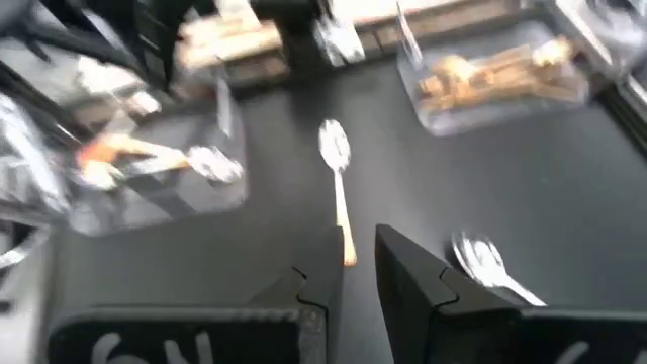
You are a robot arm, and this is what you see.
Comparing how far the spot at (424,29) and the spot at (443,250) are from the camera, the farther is the spot at (424,29).
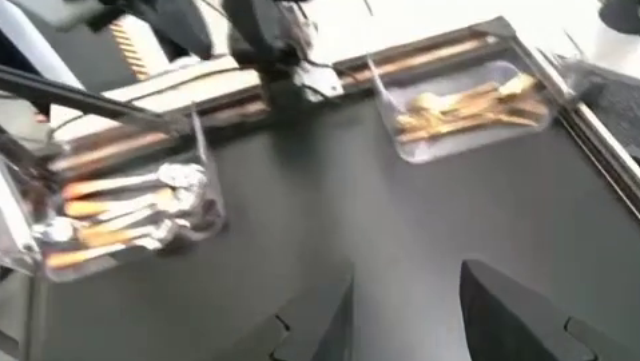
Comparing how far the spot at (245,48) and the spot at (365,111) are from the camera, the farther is the spot at (365,111).
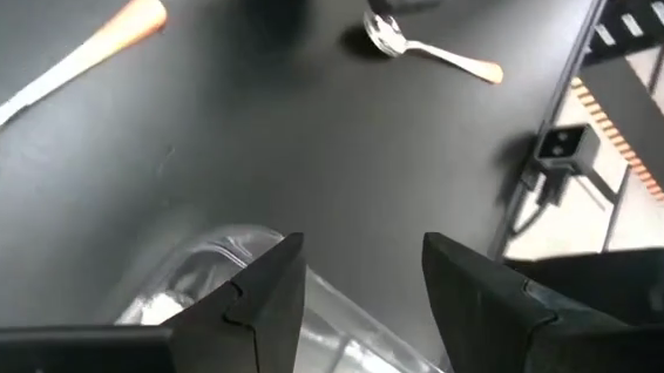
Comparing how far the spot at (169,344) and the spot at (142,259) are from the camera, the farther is the spot at (142,259).
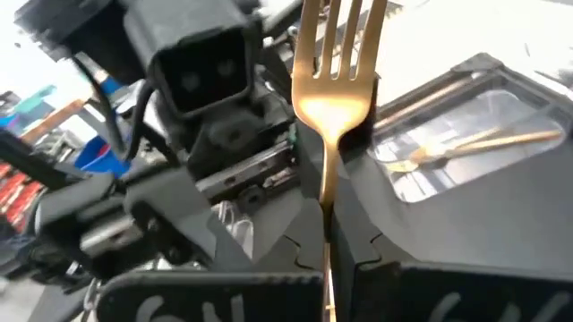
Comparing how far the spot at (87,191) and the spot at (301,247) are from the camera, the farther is the spot at (87,191).
